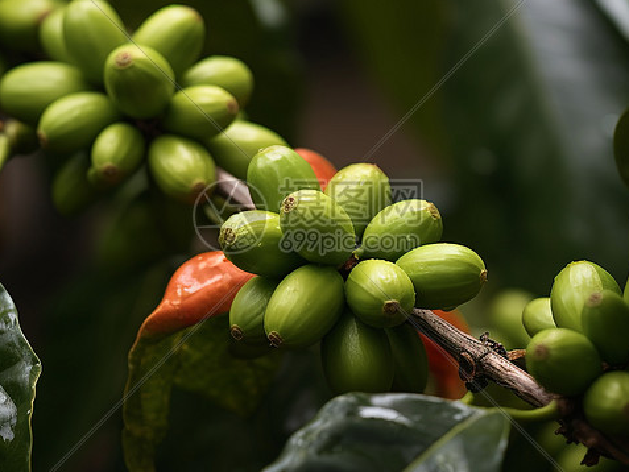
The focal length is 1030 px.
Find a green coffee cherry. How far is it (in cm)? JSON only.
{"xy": [443, 274], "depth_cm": 13.0}
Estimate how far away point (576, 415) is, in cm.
13.0
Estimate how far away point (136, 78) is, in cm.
14.4
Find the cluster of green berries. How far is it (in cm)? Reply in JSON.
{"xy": [340, 270], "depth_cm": 13.8}
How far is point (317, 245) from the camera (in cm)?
13.1
